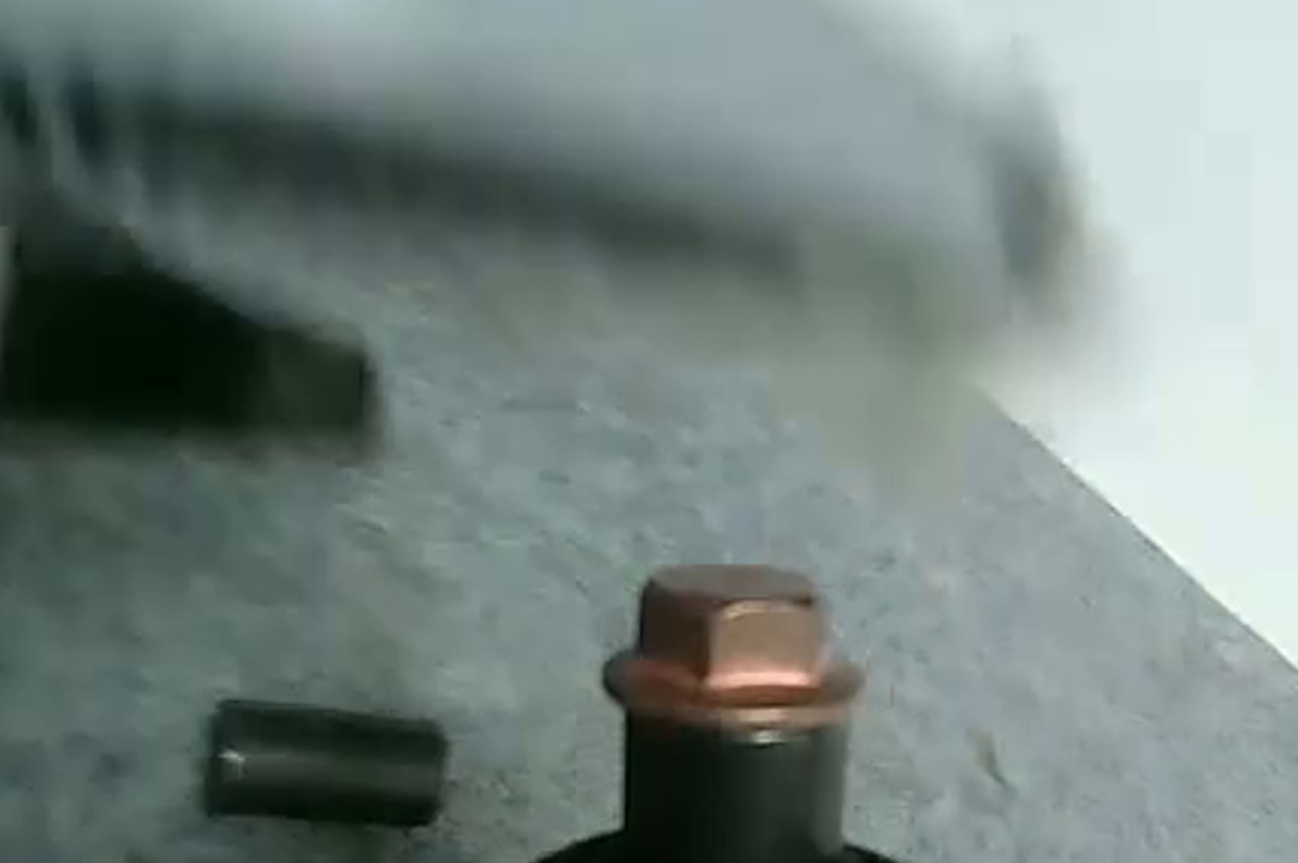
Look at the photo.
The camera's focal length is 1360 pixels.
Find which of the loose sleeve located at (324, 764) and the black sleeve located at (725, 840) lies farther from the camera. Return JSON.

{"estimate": "loose sleeve"}

